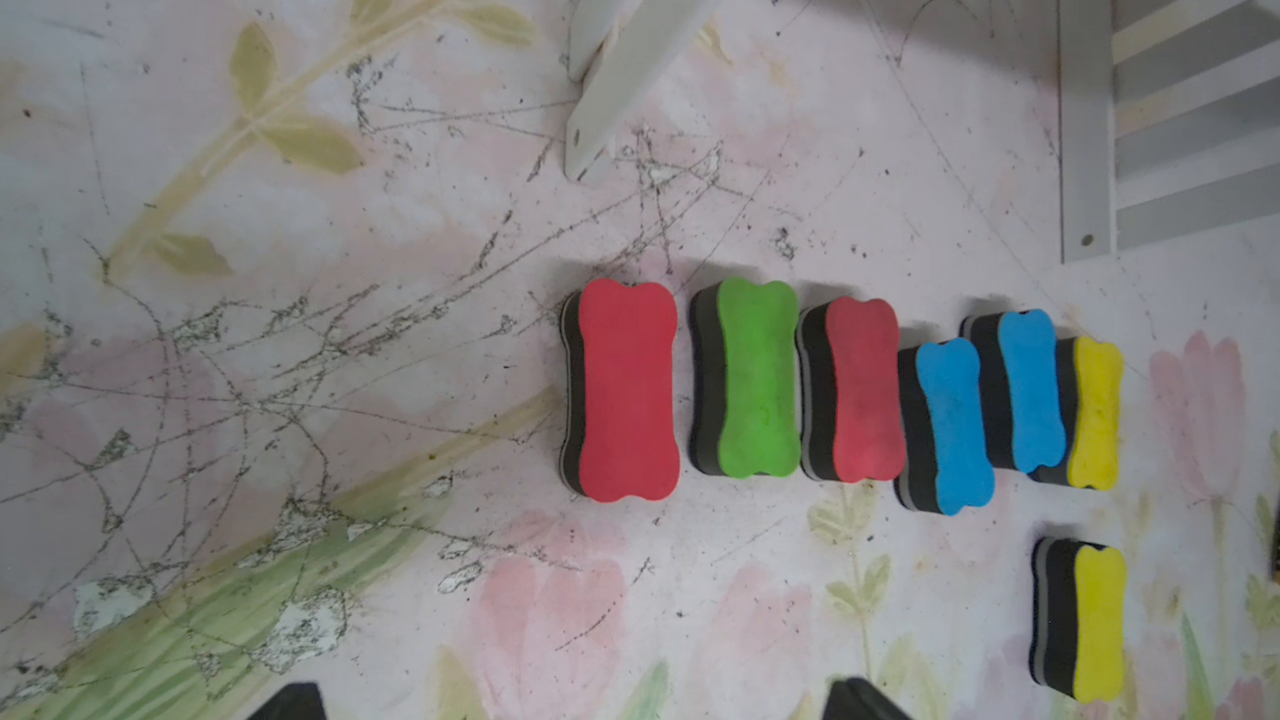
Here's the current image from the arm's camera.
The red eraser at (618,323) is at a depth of 7.2in.
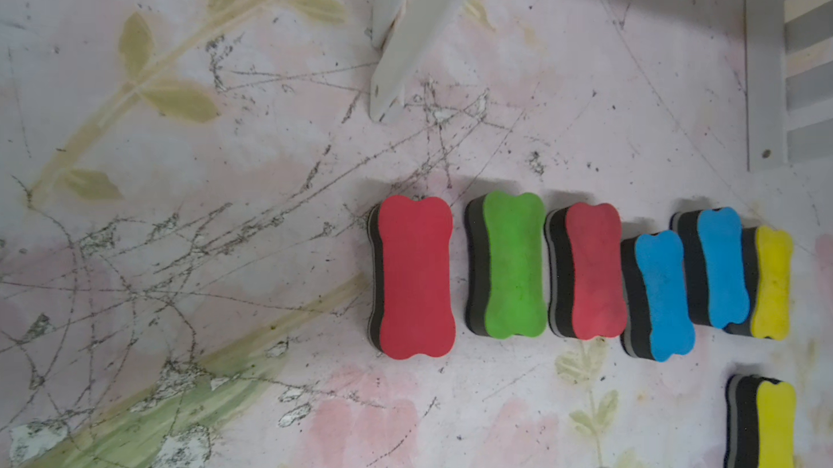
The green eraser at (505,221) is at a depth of 7.7in.
